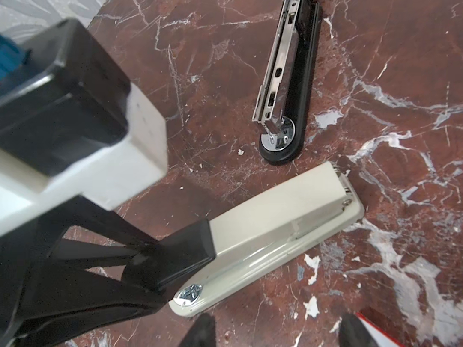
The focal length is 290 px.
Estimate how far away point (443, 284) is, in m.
0.150
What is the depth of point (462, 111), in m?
0.180
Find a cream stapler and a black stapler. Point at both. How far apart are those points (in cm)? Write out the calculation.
Cream stapler: pixel (282, 223), depth: about 16.2 cm
Black stapler: pixel (296, 49), depth: about 24.0 cm
Difference across the image: about 12.0 cm
Depth difference = 24.0 - 16.2 = 7.8 cm
Distance = sqrt(difference across the image^2 + depth difference^2) = sqrt(12.0^2 + 7.8^2) = 14.3 cm
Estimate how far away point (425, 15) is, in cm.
22.1
